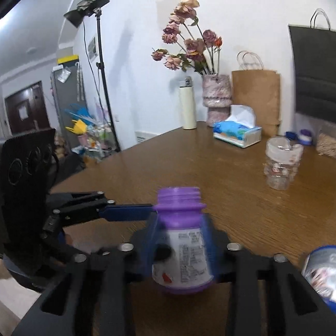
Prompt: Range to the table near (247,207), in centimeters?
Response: ~23.6 centimeters

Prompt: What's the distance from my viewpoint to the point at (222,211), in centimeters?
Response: ~23.8 centimeters

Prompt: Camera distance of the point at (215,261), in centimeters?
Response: ~6.5 centimeters

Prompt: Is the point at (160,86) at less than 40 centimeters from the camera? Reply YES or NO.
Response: NO

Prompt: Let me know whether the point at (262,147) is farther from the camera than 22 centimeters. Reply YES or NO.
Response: YES

